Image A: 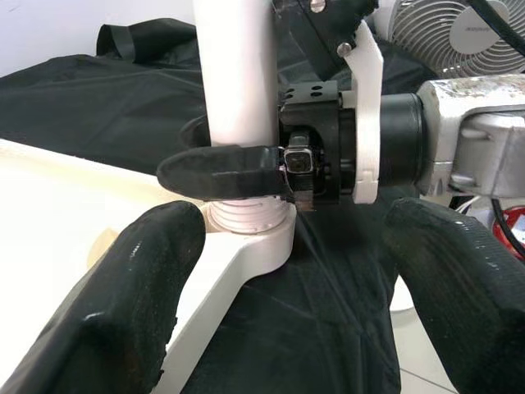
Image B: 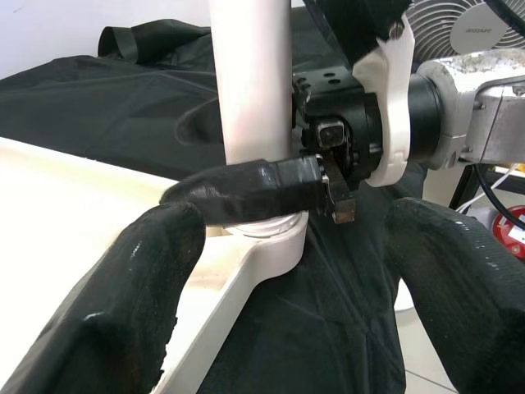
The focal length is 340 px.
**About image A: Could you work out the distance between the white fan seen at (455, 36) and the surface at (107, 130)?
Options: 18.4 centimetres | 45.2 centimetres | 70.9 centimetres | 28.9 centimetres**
45.2 centimetres

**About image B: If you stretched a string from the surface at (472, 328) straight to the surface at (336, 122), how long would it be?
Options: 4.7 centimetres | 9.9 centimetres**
9.9 centimetres

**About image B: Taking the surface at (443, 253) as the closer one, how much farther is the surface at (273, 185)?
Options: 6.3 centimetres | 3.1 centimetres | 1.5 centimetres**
6.3 centimetres

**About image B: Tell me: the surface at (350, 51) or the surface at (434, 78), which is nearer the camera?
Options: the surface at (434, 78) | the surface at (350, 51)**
the surface at (350, 51)

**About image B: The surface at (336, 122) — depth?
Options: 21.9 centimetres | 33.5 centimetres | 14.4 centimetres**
14.4 centimetres

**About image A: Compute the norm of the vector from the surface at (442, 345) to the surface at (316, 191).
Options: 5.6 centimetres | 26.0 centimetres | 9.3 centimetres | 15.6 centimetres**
9.3 centimetres

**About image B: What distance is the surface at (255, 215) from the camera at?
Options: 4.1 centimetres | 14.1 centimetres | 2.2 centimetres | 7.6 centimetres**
14.1 centimetres

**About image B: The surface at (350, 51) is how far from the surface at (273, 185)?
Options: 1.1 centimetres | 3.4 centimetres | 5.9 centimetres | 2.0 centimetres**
5.9 centimetres

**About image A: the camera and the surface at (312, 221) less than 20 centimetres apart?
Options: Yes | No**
No

